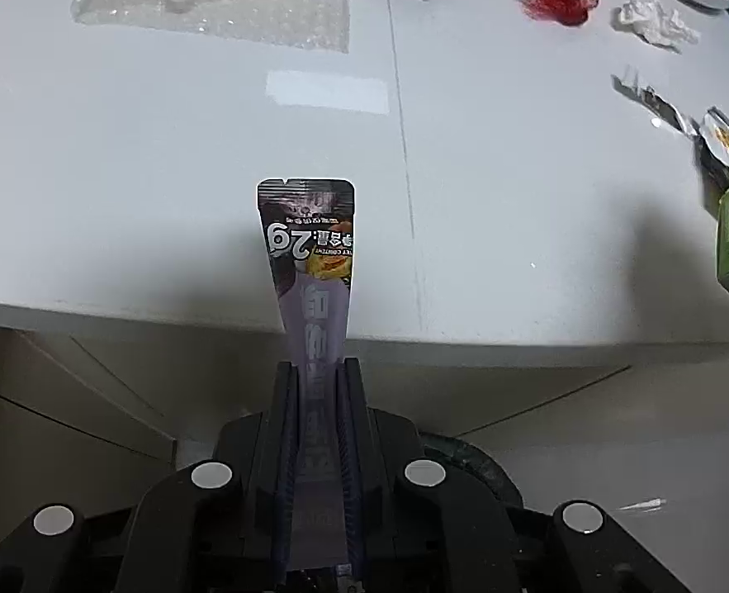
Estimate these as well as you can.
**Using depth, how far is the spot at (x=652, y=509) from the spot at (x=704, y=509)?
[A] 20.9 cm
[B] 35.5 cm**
[A] 20.9 cm

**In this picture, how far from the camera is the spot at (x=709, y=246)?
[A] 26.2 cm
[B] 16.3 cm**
[A] 26.2 cm

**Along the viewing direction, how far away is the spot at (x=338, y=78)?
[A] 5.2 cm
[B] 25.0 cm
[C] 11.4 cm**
[B] 25.0 cm

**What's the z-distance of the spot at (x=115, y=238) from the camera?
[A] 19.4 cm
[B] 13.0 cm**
[A] 19.4 cm

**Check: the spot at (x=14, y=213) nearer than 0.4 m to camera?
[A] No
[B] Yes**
[B] Yes

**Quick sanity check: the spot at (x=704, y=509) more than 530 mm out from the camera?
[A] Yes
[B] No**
[A] Yes

